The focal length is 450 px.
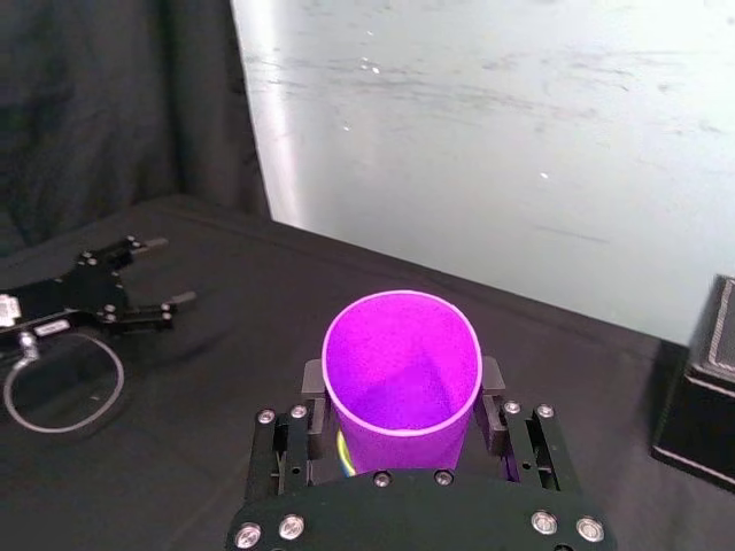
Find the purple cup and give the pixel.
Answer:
(402, 366)

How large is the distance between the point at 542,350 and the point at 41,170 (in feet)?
2.52

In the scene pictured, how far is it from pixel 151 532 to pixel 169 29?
0.78 meters

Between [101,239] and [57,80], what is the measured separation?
243 mm

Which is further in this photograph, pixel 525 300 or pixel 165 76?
pixel 165 76

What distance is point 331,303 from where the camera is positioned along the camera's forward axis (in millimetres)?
533

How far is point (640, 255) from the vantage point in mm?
664

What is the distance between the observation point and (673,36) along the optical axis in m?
0.52

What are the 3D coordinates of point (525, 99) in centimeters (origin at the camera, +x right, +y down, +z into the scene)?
(22.4, -26.9, 65.9)

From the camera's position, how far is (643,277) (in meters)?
0.68

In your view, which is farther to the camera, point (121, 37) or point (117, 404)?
point (121, 37)

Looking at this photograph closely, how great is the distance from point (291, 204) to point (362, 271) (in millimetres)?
601

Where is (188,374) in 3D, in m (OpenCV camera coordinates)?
(-0.182, 0.092, 0.449)

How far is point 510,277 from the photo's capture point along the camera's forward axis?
0.82 m

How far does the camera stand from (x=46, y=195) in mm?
716

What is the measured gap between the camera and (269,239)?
679 mm

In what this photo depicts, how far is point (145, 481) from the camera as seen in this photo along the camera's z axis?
352mm
